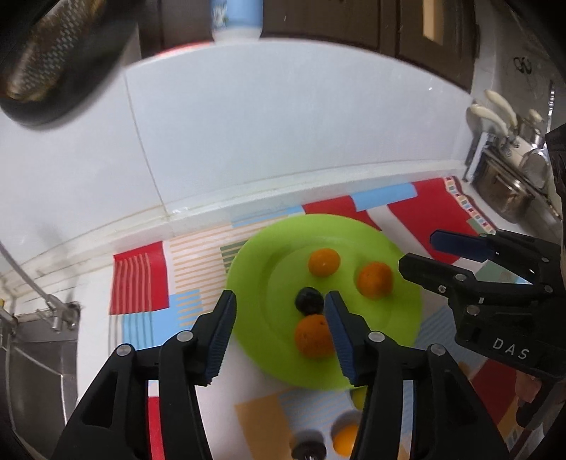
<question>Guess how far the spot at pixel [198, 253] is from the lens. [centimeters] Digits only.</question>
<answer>26.5</answer>
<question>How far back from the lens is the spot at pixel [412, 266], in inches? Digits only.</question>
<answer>4.7</answer>
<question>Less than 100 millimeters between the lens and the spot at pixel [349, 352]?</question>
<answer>yes</answer>
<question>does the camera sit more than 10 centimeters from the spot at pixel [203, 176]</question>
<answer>yes</answer>
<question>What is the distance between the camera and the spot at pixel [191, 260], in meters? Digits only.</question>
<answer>0.258</answer>
